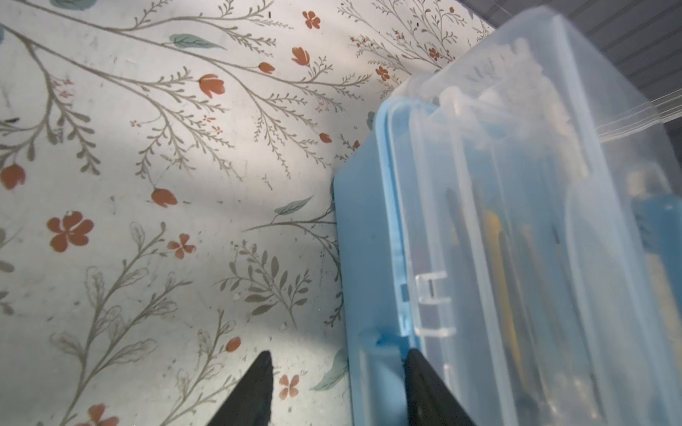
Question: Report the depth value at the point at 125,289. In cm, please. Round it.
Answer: The point at 125,289 sits about 12 cm away.

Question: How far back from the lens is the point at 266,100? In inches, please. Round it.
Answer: Estimated at 7 in.

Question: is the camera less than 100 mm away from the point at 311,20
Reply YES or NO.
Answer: NO

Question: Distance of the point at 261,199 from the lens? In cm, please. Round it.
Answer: Roughly 16 cm.

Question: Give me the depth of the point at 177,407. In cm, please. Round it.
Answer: Estimated at 12 cm.

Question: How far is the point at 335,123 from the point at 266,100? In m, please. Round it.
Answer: Roughly 0.05 m.

